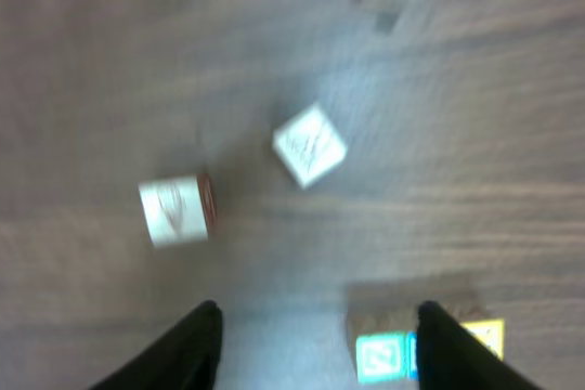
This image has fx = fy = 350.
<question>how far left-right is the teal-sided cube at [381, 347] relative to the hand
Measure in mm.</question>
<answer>Right by 40 millimeters.</answer>
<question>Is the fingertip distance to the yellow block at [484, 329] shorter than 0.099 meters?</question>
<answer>No.</answer>
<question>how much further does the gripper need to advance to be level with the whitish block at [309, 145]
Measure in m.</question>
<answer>0.106 meters.</answer>
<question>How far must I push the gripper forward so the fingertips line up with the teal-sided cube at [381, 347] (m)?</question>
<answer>0.074 meters.</answer>
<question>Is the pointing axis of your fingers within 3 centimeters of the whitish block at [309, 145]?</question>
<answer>Yes.</answer>
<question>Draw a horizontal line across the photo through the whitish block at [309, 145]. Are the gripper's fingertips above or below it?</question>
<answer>Below.</answer>
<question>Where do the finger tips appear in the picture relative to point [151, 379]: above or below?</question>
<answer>Above.</answer>
